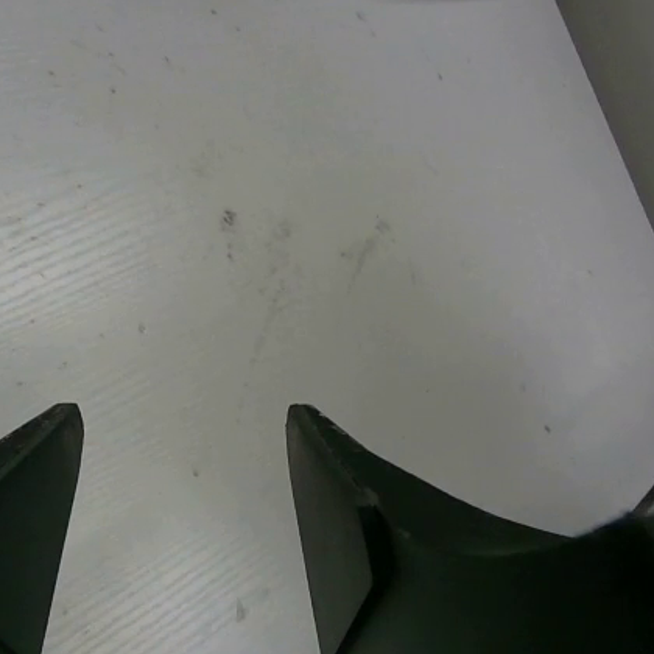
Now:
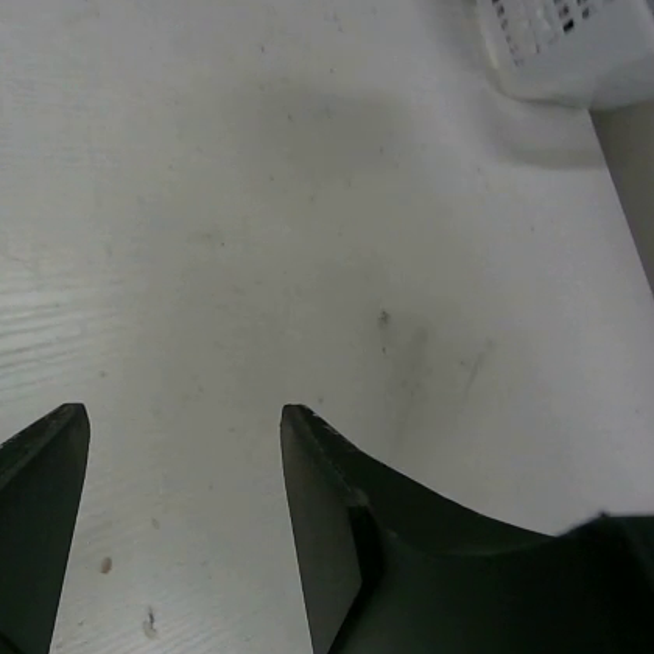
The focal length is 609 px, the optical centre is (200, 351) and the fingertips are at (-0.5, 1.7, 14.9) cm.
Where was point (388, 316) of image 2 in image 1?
[234, 216]
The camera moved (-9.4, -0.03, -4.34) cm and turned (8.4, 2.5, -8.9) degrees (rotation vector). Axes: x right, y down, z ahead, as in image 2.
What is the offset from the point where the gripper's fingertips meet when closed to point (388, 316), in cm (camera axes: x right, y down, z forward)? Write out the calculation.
Same point in image 1: (234, 216)
Lens distortion: small
Corrected for the turn = (234, 216) rotated by (-8.4, -2.5, 8.9) degrees = (220, 312)
Shift in x = 220 - 388 = -168 px
Pixels from centre = 220 - 200 = 20 px
Depth = (focal length * move right - pixels from centre * move ahead) / shift = (609 * (-9.4) - 20 * (-4.34)) / (-168) = (-5724.6 - (-86.8)) / (-168) = -5637.8 / (-168) = 33.6 cm
Right of the camera = (x - centre x) * depth / focal length = (388 - 200) * 33.6 / 609 = 10.4 cm
Down from the camera = (y - centre y) * depth / focal length = (316 - 351) * 33.6 / 609 = -1.9 cm
Offset = (right, down, depth) - fingertips = (10.4, -1.9, 33.6) - (-0.5, 1.7, 14.9) = (10.9, -3.6, 18.7) cm
Between the fingers? no
